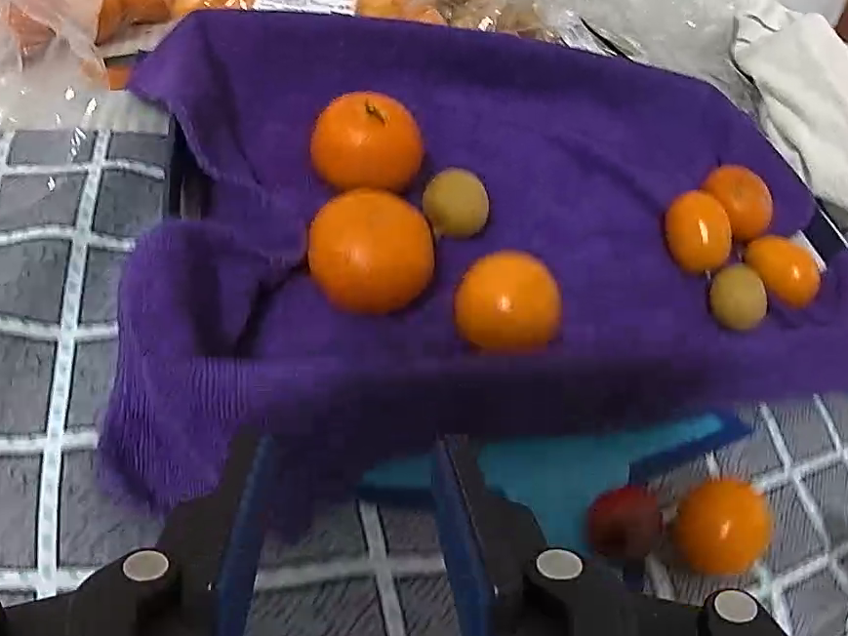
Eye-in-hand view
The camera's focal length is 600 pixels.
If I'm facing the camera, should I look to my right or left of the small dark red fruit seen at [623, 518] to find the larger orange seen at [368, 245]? right
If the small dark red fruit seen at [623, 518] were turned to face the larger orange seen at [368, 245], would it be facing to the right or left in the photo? left
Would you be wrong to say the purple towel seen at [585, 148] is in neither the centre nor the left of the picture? no
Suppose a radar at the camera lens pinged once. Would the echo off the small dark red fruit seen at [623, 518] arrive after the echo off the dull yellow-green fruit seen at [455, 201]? no
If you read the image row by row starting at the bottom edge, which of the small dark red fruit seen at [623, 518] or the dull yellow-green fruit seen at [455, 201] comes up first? the small dark red fruit
